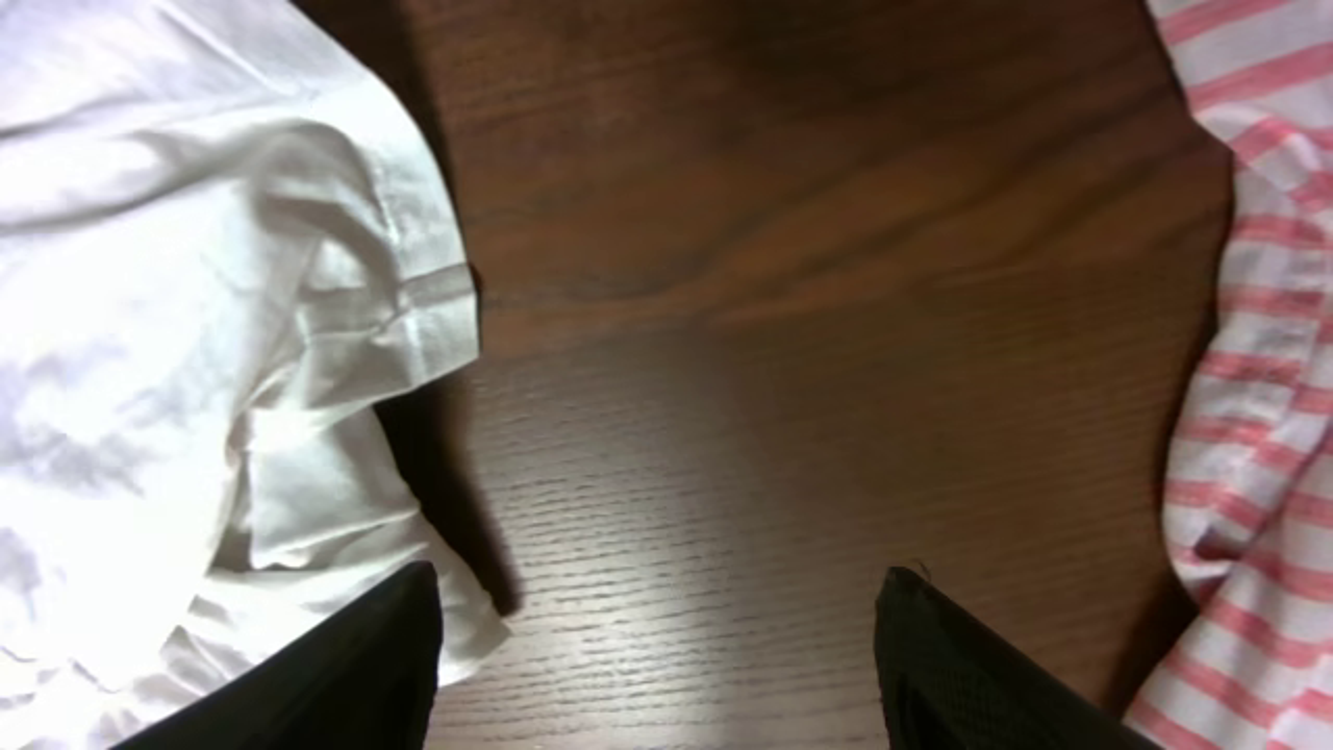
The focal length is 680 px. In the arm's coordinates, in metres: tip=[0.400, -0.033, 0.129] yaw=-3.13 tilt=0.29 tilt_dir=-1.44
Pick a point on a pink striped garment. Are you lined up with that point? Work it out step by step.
Pink striped garment: pixel (1238, 690)
Where the gripper would land: (677, 415)
Error right in the image ≈ 0.178 m
Error up in the image ≈ -0.080 m
Image right, in the arm's axes = (cos(yaw), sin(yaw)) = (cos(-3.13), sin(-3.13)) = (-1.000, -0.012)
Image up, in the arm's axes = (-sin(yaw), cos(yaw)) = (0.012, -1.000)
Move = error right × image right + error up × image up = 0.178 × (-1.000, -0.012) + (-0.080) × (0.012, -1.000) = (-0.179, 0.078) m
Target = tip + move = (0.400, -0.033) + (-0.179, 0.078) = (0.221, 0.045) m
Distance to move = √((-0.179)² + 0.078²) = 0.195 m
Lined up (within 0.02 m)? 0.195 ≥ 0.02, so no
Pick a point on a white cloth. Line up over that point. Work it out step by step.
White cloth: pixel (238, 298)
Where the gripper would land: (677, 415)
Error right in the image ≈ -0.148 m
Error up in the image ≈ 0.040 m
Image right, in the arm's axes = (cos(yaw), sin(yaw)) = (cos(-3.13), sin(-3.13)) = (-1.000, -0.012)
Image up, in the arm's axes = (-sin(yaw), cos(yaw)) = (0.012, -1.000)
Move = error right × image right + error up × image up = -0.148 × (-1.000, -0.012) + 0.040 × (0.012, -1.000) = (0.148, -0.038) m
Target = tip + move = (0.400, -0.033) + (0.148, -0.038) = (0.548, -0.071) m
Distance to move = √(0.148² + (-0.038)²) = 0.153 m
Lined up to begin with (within 0.02 m)? 0.153 ≥ 0.02, so no
